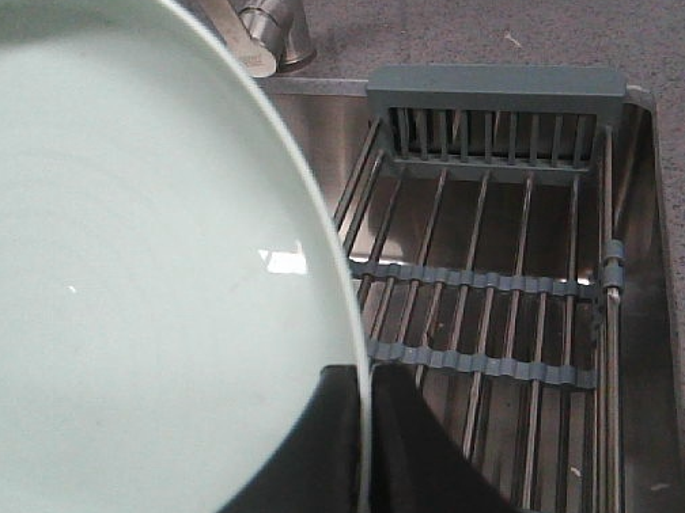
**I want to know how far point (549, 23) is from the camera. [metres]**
0.551

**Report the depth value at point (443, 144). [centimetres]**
51.5

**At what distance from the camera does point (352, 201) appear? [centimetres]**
50.6

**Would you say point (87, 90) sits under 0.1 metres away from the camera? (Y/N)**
N

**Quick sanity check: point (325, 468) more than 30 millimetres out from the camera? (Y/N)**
Y

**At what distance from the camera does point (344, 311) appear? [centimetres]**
12.8

